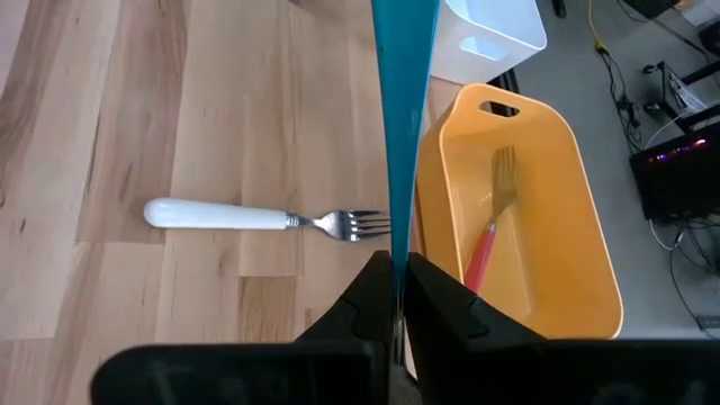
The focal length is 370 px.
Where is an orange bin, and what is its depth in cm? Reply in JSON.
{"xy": [548, 282], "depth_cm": 33.8}
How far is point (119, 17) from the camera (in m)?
0.247
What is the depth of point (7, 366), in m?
0.170
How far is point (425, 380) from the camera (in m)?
0.078
